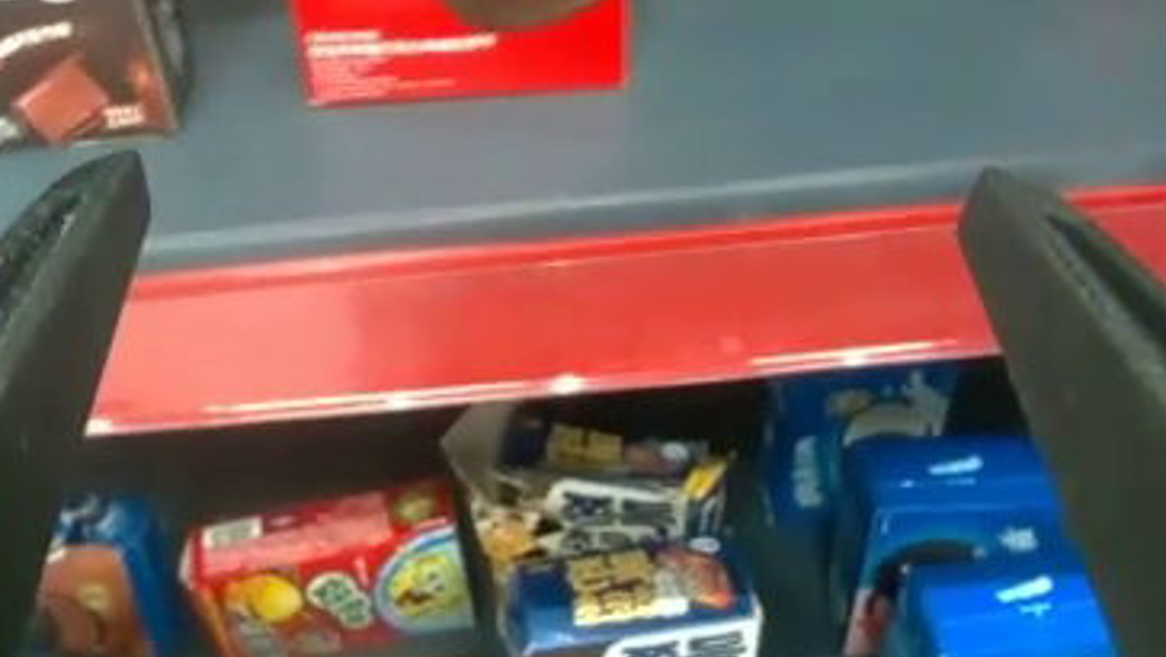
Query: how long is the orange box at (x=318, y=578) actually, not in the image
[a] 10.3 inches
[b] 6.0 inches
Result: [b]
